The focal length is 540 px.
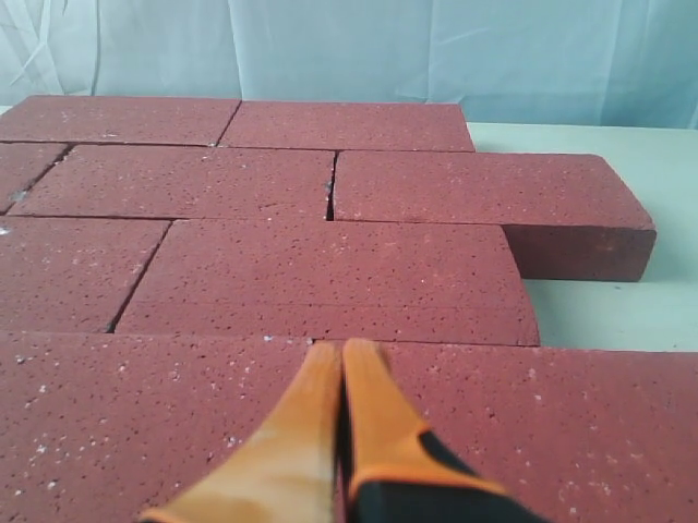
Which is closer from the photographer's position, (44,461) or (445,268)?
(44,461)

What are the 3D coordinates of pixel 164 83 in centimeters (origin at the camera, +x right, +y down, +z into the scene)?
(-24.6, -20.8, 72.8)

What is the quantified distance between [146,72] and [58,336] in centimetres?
51.8

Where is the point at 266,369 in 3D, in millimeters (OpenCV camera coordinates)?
(-41, 69, 279)

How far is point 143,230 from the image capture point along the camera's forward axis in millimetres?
386

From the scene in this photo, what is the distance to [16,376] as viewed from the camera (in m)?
0.28

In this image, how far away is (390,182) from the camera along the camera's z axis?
0.45 meters

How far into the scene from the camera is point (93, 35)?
702mm

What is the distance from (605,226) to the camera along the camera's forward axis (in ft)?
1.29

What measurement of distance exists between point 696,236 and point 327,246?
1.090ft

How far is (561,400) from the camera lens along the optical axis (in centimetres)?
26.7

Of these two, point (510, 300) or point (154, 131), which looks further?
point (154, 131)

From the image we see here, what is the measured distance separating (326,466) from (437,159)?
428mm

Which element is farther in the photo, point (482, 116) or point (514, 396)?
point (482, 116)

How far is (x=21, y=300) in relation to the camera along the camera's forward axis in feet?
1.06

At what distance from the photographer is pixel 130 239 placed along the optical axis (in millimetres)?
377

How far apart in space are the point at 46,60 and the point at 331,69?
1.265 feet

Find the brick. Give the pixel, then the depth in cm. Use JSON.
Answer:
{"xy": [327, 277], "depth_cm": 34.2}
